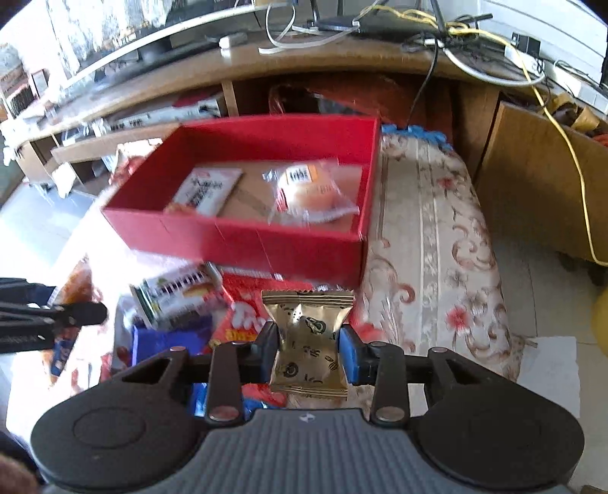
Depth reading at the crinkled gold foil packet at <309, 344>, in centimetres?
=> ~14 cm
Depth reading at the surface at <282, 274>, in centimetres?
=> ~26 cm
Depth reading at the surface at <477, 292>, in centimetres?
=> ~22 cm
